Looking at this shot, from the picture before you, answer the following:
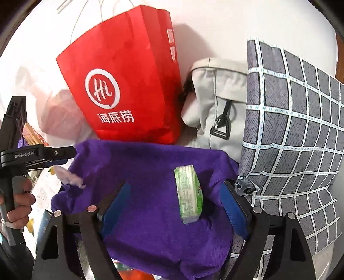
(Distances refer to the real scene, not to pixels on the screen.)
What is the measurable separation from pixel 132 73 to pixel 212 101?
0.13m

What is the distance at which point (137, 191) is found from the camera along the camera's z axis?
225mm

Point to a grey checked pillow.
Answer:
[290, 140]

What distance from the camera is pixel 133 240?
0.16 metres

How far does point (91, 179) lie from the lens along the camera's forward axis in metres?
0.25

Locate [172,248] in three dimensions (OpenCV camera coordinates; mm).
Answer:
(-3, 148, 150)

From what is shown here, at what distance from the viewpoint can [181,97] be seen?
0.847 feet

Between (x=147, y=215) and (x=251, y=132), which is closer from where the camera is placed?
(x=251, y=132)

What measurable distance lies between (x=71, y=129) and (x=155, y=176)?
10.50 inches

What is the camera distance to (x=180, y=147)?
0.782 feet

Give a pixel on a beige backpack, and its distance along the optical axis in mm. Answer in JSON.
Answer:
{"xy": [218, 107], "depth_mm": 193}

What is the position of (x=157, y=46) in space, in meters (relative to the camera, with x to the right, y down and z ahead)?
(-0.025, -0.144, 0.150)

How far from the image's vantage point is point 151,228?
176 millimetres

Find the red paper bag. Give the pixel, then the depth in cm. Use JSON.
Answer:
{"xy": [128, 86], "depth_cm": 18.6}

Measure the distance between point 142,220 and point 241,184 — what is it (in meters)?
0.16

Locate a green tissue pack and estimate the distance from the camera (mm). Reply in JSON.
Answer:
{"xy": [188, 193], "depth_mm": 157}

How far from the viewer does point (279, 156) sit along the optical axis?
0.13m

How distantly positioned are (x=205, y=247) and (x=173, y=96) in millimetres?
247

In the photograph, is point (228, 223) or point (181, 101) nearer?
point (228, 223)

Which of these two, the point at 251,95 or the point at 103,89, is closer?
the point at 251,95

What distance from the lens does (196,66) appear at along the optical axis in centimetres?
17.6
